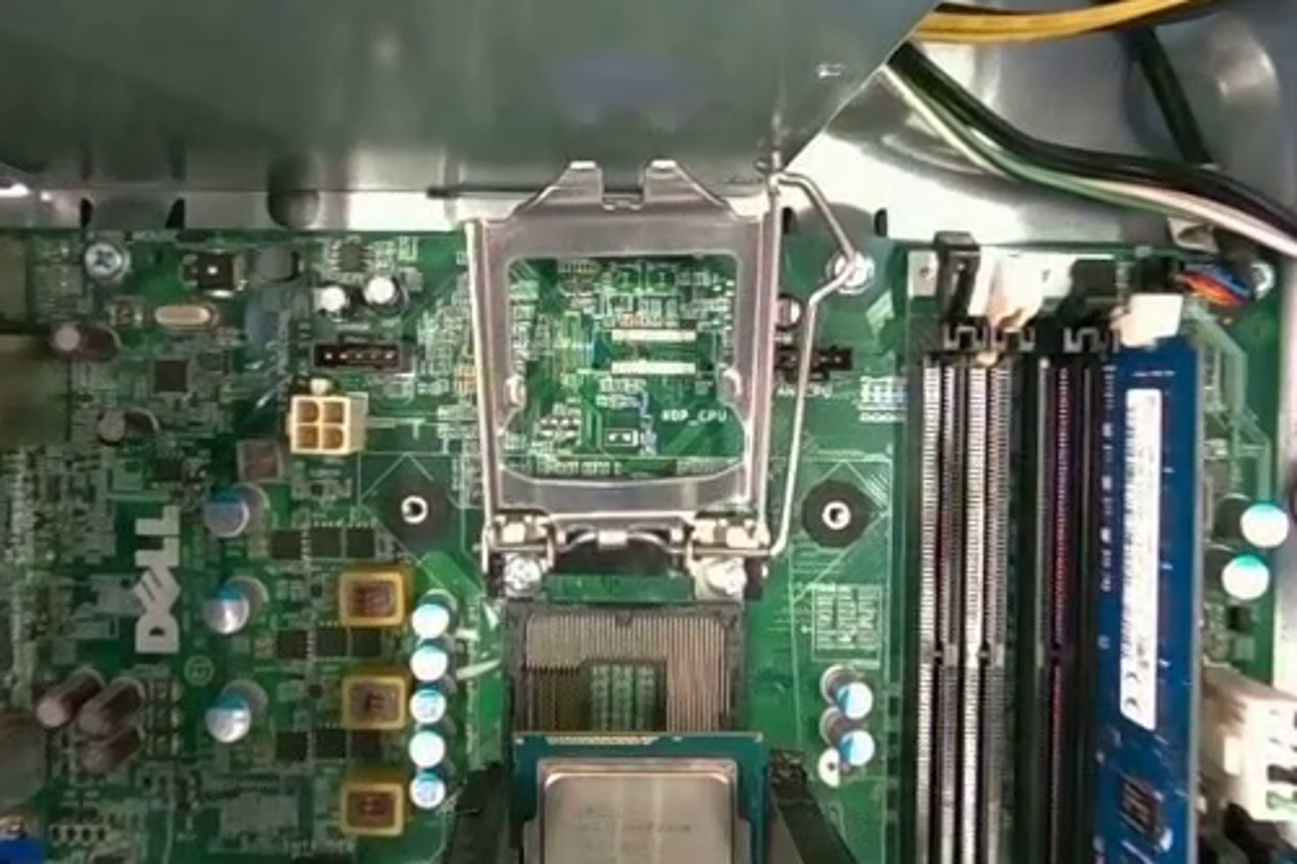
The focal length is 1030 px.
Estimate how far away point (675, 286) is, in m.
0.18
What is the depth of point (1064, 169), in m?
0.18
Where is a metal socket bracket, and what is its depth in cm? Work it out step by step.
Position in the image: (712, 512)
Opposite edges: (622, 196), (635, 539)
Span in pixels = sqrt((635 - 622)^2 + (539 - 196)^2) = 343 px
Physical span ≈ 5.9 cm
Depth = focal length * physical span / span in pixels = 1030 * 5.9 / 343 = 17.7 cm
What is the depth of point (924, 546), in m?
0.18
